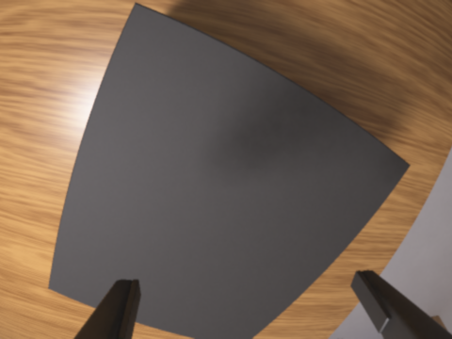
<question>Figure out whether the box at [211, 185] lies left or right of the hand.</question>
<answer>left</answer>
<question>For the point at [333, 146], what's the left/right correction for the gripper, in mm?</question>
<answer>right by 53 mm</answer>
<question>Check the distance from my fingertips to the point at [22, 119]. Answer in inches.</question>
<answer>around 9.3 in</answer>
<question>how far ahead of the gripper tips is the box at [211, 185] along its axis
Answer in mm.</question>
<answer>around 64 mm</answer>
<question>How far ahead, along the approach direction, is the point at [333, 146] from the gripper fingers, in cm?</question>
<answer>around 6.1 cm</answer>
